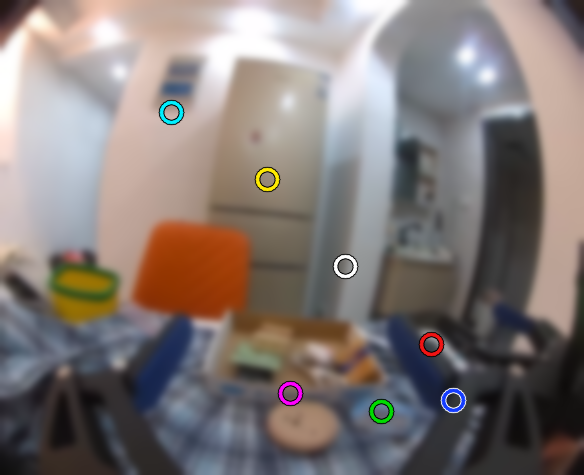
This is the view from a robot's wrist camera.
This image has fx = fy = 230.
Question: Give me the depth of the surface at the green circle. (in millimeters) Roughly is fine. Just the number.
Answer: 205

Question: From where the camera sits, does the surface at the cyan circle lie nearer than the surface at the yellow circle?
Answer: Nope

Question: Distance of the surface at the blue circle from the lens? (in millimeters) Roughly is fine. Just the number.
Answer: 44

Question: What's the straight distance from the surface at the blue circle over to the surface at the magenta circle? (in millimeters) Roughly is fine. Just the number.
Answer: 248

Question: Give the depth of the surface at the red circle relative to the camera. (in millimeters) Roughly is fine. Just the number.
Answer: 75

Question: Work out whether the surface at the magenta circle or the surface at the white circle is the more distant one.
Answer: surface at the white circle

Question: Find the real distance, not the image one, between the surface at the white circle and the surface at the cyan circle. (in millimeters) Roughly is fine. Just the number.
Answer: 1582

